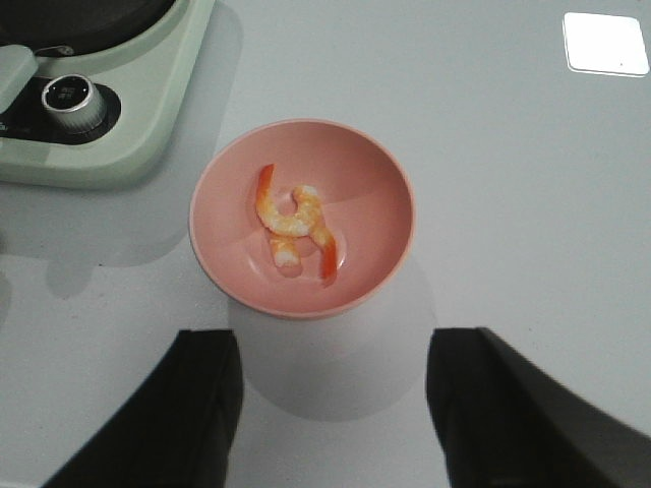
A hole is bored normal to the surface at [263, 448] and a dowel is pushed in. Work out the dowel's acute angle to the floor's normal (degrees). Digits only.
0
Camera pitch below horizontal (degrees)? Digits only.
64
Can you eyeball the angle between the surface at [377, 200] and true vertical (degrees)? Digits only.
30
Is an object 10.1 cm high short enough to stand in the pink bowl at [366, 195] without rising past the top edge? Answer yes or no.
no
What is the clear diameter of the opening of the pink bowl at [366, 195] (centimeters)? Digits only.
12.6
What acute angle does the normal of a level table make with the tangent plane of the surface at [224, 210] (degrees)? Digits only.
27
